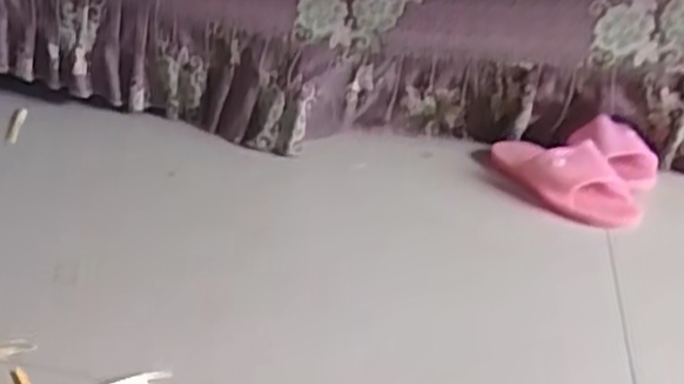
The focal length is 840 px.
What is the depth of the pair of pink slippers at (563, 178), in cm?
114.2
